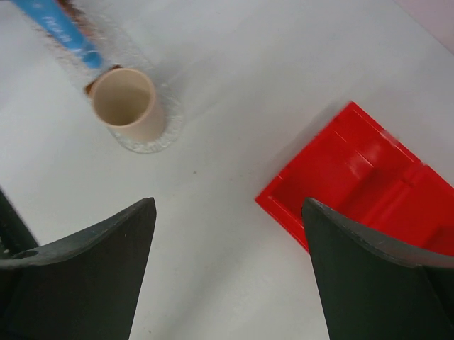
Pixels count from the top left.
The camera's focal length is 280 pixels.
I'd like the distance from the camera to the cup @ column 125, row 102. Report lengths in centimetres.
39.3

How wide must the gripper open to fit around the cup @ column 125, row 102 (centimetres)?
7.8

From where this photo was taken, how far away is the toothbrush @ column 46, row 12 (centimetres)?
32.9

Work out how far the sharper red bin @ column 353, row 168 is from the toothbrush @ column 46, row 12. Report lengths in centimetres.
45.9

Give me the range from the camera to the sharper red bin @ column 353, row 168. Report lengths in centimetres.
42.2

